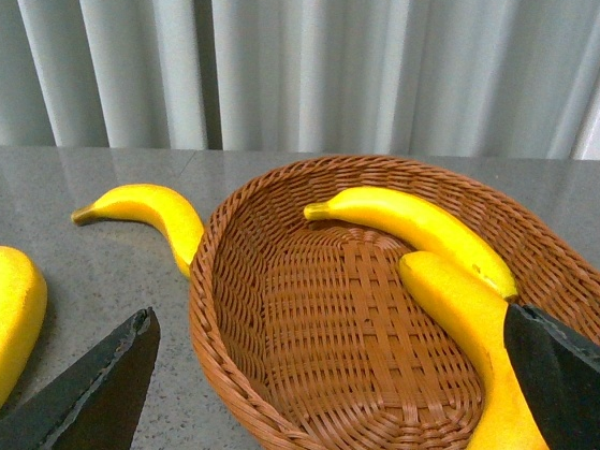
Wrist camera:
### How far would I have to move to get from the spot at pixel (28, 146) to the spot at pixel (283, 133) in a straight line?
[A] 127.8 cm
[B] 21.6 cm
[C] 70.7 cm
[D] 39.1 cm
D

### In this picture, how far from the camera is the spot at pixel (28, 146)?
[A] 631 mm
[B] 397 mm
A

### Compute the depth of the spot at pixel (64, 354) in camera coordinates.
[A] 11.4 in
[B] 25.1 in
A

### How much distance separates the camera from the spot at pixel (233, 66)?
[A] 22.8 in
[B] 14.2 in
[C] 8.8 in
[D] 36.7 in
A

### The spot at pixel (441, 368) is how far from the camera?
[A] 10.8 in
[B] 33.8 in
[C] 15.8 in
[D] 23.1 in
A

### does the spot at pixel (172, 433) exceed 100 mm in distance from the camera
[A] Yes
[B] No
A

